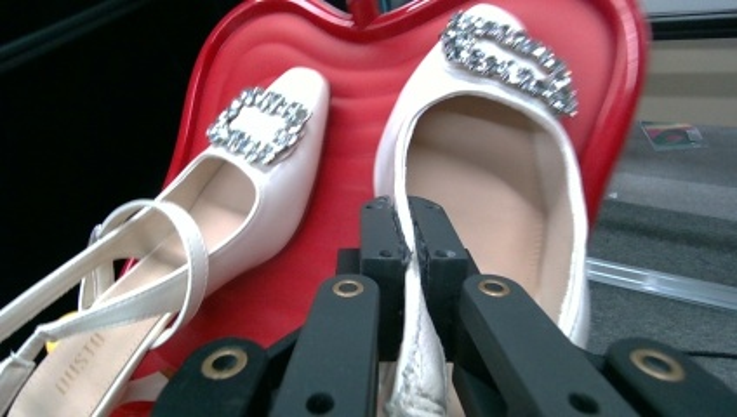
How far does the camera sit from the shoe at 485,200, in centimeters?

17 cm

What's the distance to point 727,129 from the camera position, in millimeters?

1575 mm

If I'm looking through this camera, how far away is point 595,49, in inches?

7 in

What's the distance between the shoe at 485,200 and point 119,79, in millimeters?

1152 mm

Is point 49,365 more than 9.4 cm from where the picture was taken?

Yes

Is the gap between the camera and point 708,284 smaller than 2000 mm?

Yes

